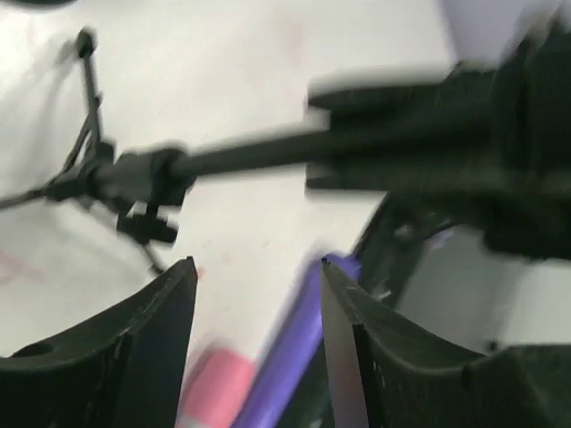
Give the range difference of pixel (x=226, y=417) relative to pixel (x=500, y=217). Give it in m. A rough figure will do.
0.23 m

Give the range difference of pixel (x=290, y=251) relative to pixel (x=224, y=241). Give it in m. A rough figure will do.
0.07 m

Give the range difference of pixel (x=451, y=293) relative to pixel (x=193, y=251). Give it in m. A rough figure will do.
0.46 m

From this vantage point, how far off is pixel (x=287, y=188) (m)? A rough figure will do.
0.46 m

From pixel (x=500, y=217), how far is pixel (x=290, y=251) (m)? A rough figure will do.
0.35 m

If I drew a straight line from pixel (x=287, y=188) to pixel (x=451, y=293), how long would it be (m)? A rough figure will do.
0.52 m

Roughly how far is pixel (x=226, y=417) from pixel (x=224, y=241) in the actual scene (m)? A rough figure will do.
0.15 m

